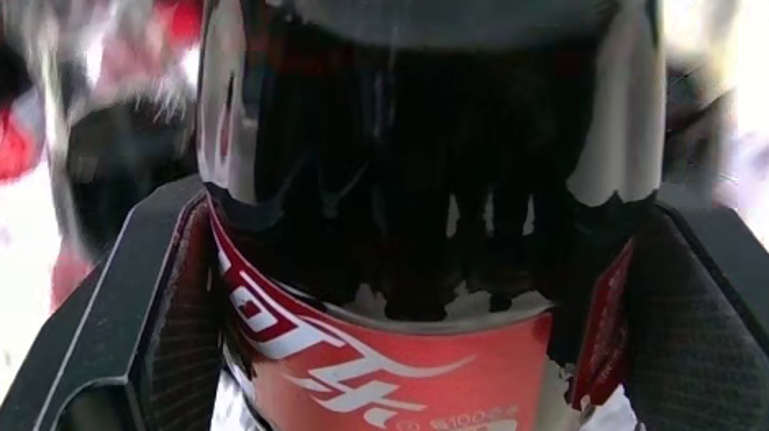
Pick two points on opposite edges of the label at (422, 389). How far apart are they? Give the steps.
True size ~ 3.5 cm
Endpoints: (238, 334), (535, 423)
Size in the image = sqrt((535 - 238)**2 + (423 - 334)**2) = 310 px
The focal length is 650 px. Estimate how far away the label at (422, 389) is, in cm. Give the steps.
Distance from the camera = focal length * true size / size in the image = 650 * 3.5 / 310 = 7.3 cm
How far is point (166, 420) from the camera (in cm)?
6.3
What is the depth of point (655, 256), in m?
0.074
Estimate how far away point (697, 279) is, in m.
0.068
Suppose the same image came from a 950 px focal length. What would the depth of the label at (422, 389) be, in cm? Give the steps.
Distance from the camera = focal length * true size / size in the image = 950 * 3.5 / 310 = 10.7 cm
